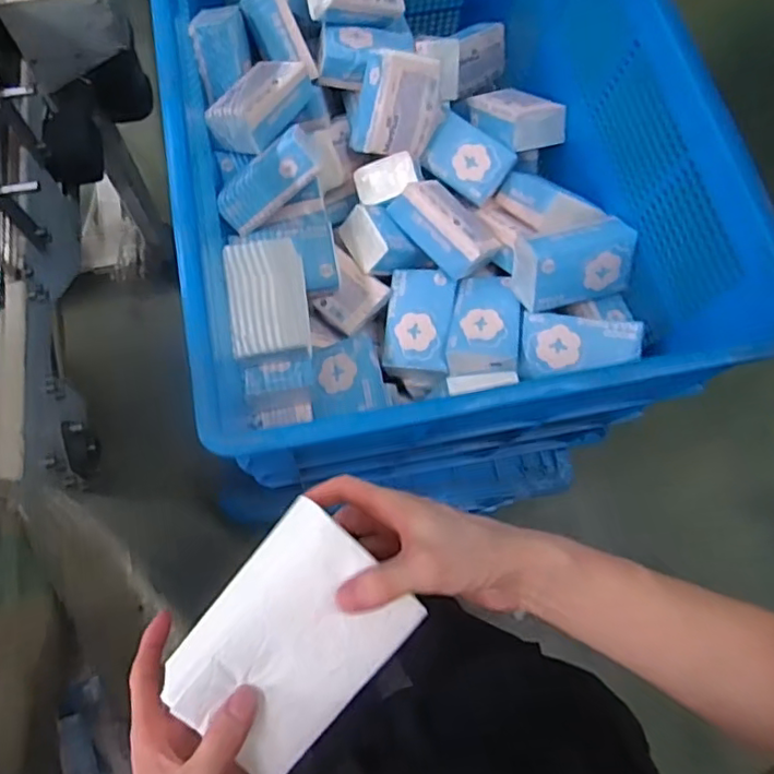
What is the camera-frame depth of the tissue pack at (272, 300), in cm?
78.3
